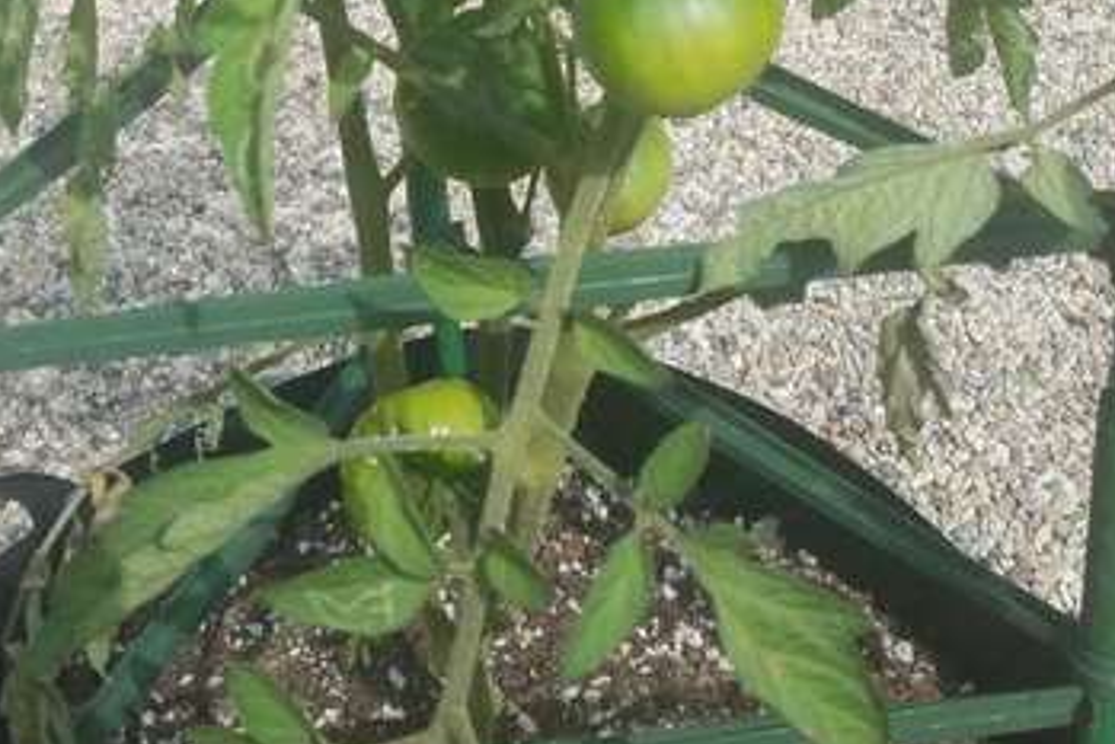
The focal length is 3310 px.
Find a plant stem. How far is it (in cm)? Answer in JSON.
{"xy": [522, 423], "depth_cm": 106.4}
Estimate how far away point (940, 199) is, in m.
1.04
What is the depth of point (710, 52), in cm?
94.7
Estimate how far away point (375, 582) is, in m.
1.04
